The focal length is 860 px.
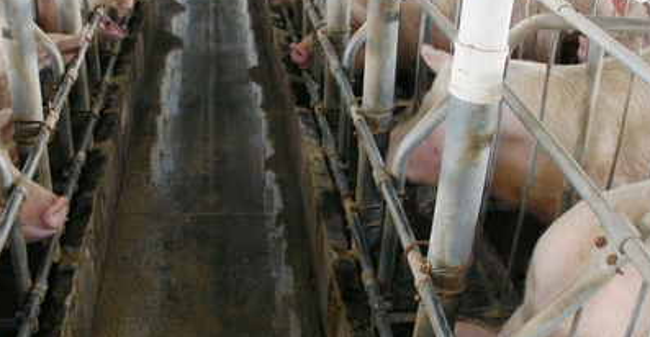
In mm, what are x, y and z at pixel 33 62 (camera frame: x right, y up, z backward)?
(-1551, 561, -4414)

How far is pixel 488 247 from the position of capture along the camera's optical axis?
4.87 m

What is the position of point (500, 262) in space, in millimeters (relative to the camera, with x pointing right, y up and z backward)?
(896, -486, -4761)

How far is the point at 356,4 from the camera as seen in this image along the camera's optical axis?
22.0 feet

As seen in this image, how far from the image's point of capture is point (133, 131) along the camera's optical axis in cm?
692

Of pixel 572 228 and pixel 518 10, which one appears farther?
pixel 518 10

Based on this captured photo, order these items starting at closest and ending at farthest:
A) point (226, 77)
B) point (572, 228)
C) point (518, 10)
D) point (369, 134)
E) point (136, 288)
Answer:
point (572, 228), point (369, 134), point (136, 288), point (518, 10), point (226, 77)

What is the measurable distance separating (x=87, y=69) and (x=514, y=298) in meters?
3.65

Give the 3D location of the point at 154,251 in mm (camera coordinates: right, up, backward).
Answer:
(-1057, -517, -5299)

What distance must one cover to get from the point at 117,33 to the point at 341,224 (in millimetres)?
3118

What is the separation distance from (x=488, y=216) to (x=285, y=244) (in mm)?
1225

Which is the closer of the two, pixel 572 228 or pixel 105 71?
pixel 572 228

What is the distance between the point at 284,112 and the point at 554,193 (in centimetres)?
319

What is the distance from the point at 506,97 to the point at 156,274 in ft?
8.97

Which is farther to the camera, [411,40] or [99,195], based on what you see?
[411,40]

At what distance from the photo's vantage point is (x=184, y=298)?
4871 mm

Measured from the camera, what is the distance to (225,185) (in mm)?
6164

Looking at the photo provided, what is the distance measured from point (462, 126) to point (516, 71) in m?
1.95

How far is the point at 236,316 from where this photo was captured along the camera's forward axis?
477 centimetres

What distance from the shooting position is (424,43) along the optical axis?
494 centimetres

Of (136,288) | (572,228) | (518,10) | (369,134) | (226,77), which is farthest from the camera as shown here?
(226,77)

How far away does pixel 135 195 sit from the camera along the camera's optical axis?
595 centimetres

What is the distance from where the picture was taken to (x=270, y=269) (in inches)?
206
